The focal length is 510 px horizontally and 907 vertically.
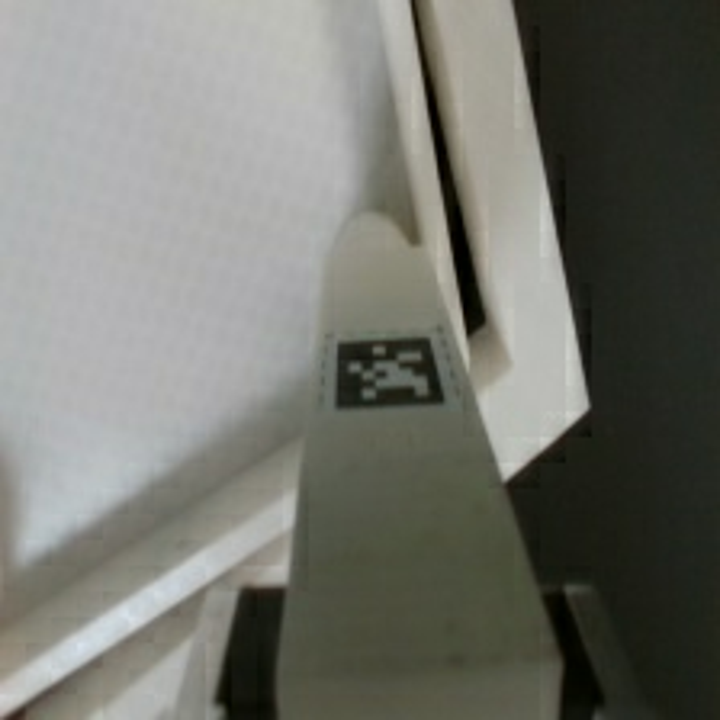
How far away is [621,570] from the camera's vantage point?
0.682 ft

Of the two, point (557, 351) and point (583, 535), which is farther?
point (583, 535)

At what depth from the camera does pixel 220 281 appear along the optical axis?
17.3 centimetres

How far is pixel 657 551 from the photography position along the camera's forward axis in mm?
208

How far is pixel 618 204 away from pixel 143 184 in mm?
164

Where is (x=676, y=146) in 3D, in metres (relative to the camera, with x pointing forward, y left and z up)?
(0.180, -0.110, 0.041)

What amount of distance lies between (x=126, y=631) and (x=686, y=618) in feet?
0.722

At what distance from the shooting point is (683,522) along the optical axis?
0.206m

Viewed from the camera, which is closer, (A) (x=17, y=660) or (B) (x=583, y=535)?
(A) (x=17, y=660)

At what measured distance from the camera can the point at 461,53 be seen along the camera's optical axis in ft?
0.471

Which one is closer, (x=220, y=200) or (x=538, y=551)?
(x=220, y=200)

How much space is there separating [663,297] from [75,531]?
0.724 ft

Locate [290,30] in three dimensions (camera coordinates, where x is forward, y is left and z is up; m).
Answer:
(0.161, 0.024, 0.058)

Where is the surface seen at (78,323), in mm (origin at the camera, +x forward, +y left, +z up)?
(172, 97, 6)

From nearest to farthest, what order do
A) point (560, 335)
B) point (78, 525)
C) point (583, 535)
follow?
1. point (560, 335)
2. point (78, 525)
3. point (583, 535)

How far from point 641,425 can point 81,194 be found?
206 millimetres

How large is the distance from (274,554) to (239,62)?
0.300 ft

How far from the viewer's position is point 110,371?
17.6cm

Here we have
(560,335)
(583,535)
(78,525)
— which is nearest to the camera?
(560,335)

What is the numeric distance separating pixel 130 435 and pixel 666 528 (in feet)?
0.682

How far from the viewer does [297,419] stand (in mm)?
182

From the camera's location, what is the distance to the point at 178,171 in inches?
6.54

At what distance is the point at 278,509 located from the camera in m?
0.167
